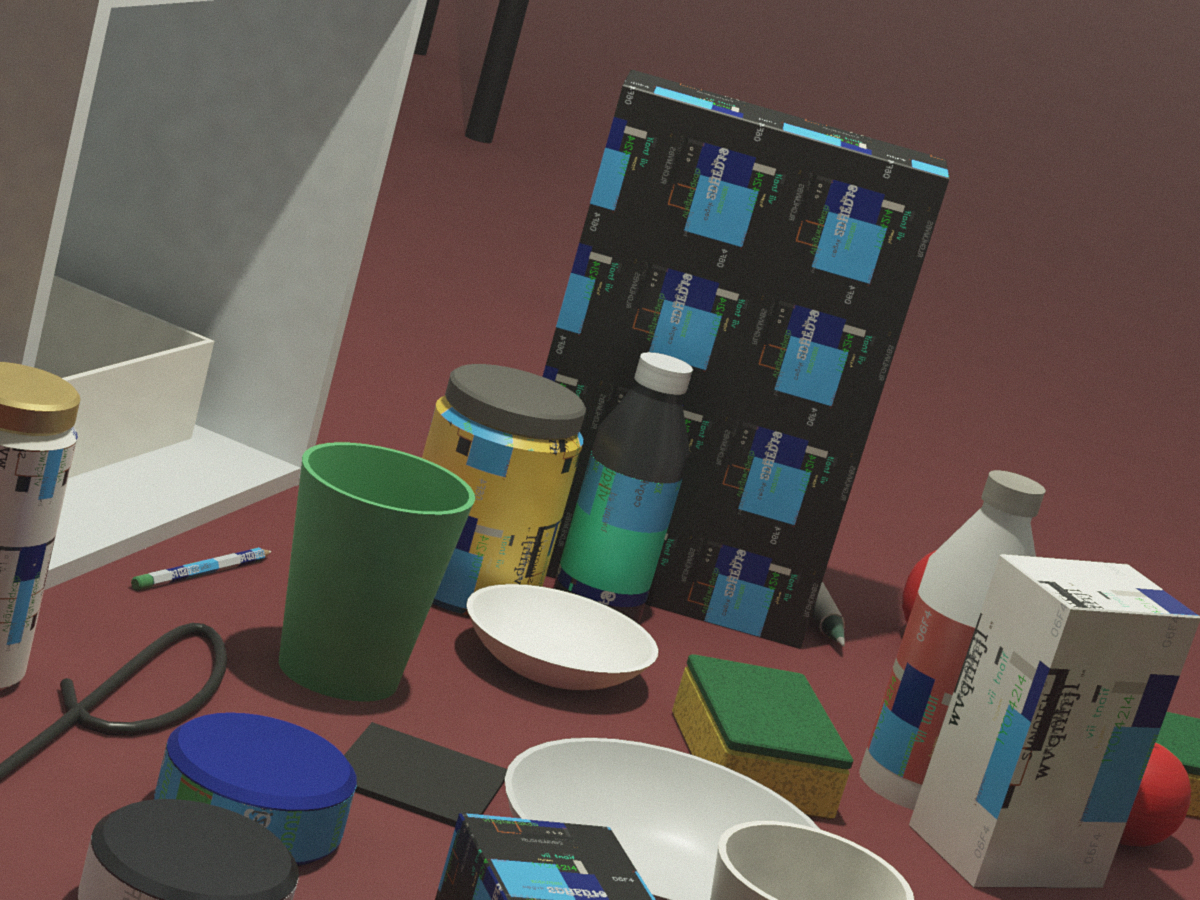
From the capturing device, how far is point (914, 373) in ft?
7.44

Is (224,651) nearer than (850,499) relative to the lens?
Yes

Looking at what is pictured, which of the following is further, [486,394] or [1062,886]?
[486,394]

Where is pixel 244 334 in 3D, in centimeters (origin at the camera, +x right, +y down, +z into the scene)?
(-21.2, -6.9, 161.2)

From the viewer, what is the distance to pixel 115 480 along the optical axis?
1514 millimetres

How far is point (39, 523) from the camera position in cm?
122.1

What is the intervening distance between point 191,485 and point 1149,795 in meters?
0.56

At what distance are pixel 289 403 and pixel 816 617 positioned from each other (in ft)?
1.11

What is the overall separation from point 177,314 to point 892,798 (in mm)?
531

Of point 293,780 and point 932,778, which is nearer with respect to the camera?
point 293,780

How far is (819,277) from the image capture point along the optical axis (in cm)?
152.0

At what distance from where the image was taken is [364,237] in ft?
5.17

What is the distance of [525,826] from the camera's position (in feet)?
3.65

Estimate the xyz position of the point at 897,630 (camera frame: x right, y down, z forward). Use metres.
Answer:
(0.183, 0.111, 1.661)

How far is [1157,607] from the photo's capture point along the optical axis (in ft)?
4.36

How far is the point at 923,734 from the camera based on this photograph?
1398mm

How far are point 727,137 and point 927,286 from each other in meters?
1.12
